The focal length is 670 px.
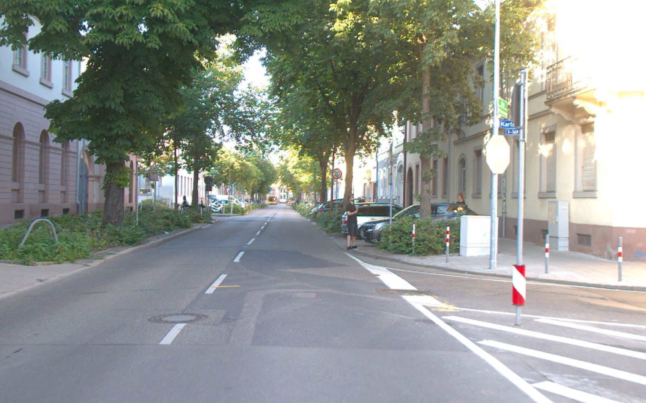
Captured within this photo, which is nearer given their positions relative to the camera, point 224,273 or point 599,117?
point 224,273

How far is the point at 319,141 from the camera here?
139ft

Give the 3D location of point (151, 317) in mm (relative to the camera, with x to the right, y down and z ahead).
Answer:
(-2281, 1467, 8821)

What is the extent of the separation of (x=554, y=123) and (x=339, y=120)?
1149 cm

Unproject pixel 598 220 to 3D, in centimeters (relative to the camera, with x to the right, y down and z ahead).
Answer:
(764, 50, 1874)

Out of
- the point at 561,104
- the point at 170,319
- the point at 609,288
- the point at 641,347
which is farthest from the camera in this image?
the point at 561,104

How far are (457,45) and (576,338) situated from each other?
14.3 m

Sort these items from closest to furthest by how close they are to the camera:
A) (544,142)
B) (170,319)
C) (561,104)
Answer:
(170,319)
(561,104)
(544,142)

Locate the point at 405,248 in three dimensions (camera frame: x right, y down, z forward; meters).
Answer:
(2.44, 1.33, 19.86)

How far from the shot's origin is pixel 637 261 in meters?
17.6

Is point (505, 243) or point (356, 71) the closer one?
point (505, 243)

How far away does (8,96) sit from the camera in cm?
2681

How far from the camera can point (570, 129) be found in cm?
2058

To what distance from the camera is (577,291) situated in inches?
505

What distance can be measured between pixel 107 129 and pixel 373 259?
366 inches

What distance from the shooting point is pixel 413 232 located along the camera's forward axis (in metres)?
19.4

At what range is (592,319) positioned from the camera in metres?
9.48

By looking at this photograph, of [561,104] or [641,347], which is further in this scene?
[561,104]

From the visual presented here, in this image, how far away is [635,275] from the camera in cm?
1520

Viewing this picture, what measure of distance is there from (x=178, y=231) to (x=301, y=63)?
30.1 feet

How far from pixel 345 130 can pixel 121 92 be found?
18185mm

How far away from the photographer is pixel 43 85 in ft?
101

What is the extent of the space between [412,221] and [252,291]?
9.98 m
